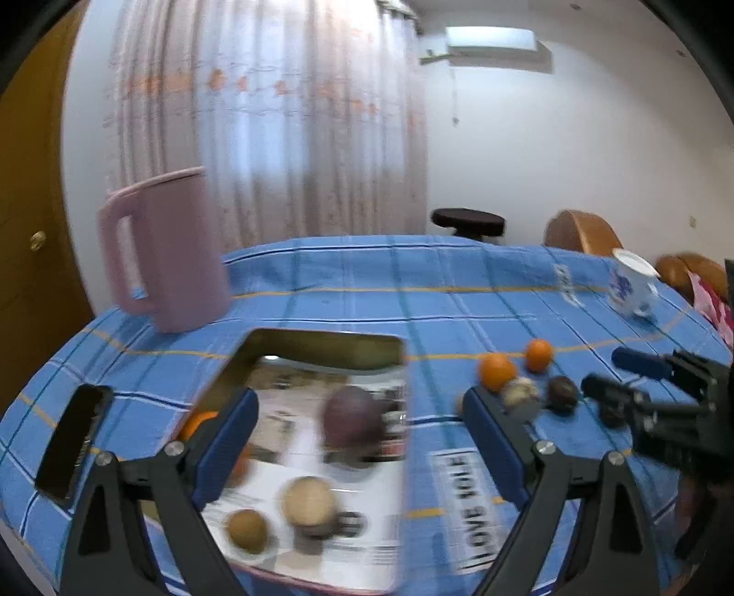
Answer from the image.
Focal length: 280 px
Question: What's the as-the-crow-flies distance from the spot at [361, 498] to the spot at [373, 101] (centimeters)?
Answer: 202.4cm

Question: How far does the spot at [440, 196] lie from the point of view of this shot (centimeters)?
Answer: 238.5cm

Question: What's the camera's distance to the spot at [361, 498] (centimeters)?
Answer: 15.4cm

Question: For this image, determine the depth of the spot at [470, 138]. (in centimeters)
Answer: 202.2cm

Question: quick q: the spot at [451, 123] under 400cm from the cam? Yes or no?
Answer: yes

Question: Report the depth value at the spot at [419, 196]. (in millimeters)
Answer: 2324mm

